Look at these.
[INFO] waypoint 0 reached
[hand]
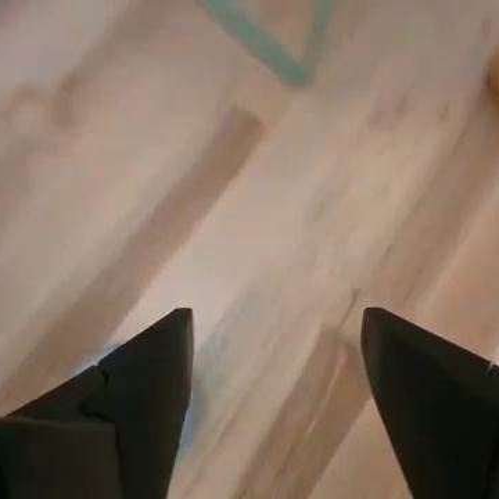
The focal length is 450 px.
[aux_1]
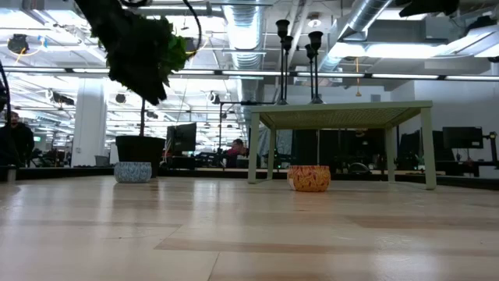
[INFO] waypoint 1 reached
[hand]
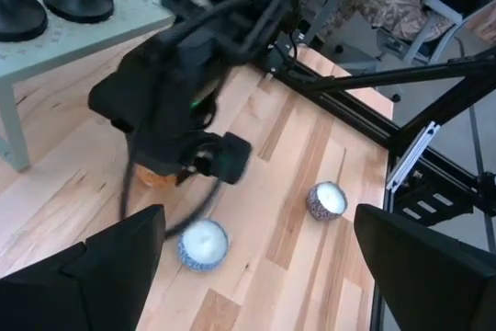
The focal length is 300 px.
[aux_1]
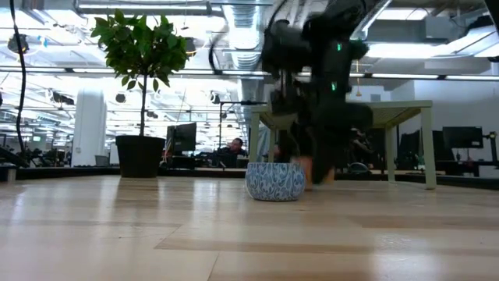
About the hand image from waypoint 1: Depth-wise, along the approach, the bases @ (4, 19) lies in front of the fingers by 20 centimetres.
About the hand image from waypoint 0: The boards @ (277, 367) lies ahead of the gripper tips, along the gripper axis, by 10 centimetres.
